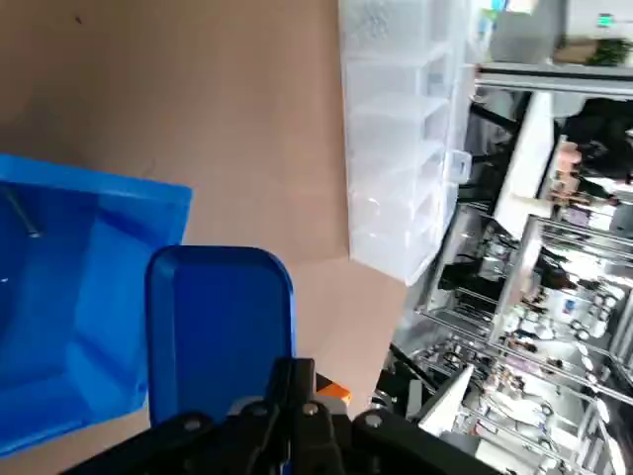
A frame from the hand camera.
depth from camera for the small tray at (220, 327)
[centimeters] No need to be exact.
17 cm.

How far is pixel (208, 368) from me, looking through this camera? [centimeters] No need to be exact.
17 cm.

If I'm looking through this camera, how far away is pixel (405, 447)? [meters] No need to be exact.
0.09 m.

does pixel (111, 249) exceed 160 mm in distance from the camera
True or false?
True.

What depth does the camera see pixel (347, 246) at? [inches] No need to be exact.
22 in.

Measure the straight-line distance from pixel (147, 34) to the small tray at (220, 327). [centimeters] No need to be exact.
20 cm.

